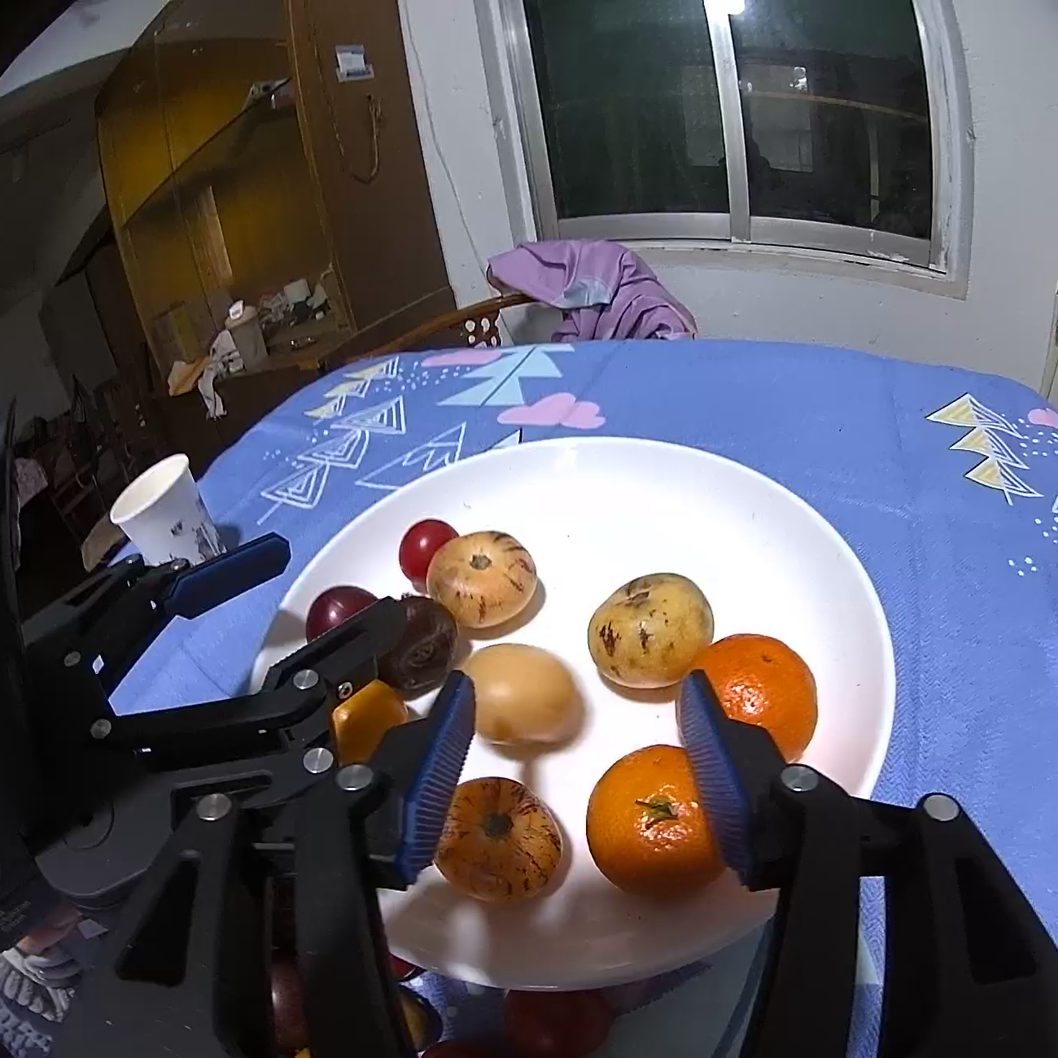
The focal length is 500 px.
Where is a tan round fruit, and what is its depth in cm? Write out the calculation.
Location: (479, 574)
Endpoints: (448, 542), (518, 613)
Size in pixels = sqrt((518 - 448)^2 + (613 - 542)^2) = 100 px
True size: about 4.4 cm
Depth = focal length * true size / size in pixels = 500 * 4.4 / 100 = 22.0 cm
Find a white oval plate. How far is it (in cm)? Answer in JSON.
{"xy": [601, 512], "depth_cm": 26.2}
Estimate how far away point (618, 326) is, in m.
0.879
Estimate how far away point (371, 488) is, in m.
0.339
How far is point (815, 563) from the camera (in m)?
0.197
